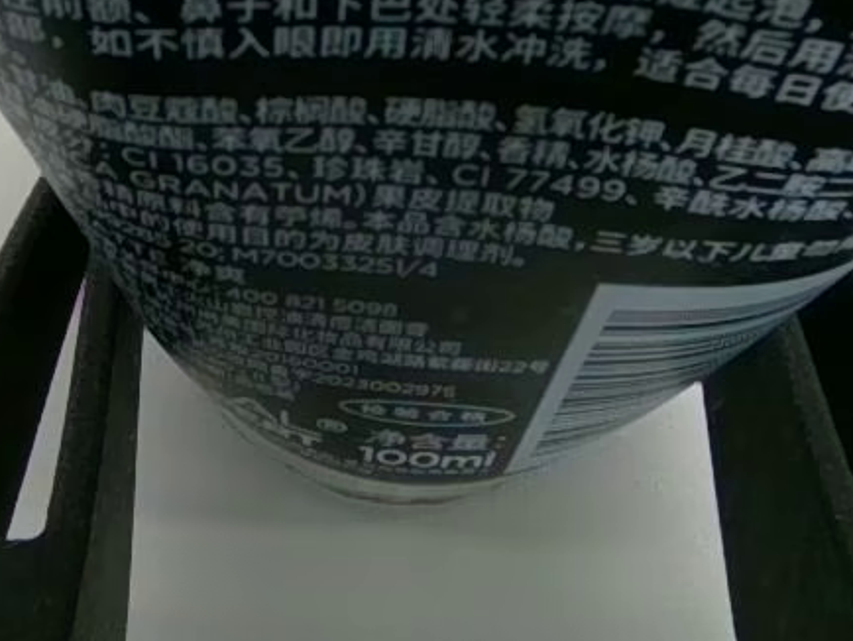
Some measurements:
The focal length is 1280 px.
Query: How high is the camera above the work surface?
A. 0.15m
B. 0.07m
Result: A.
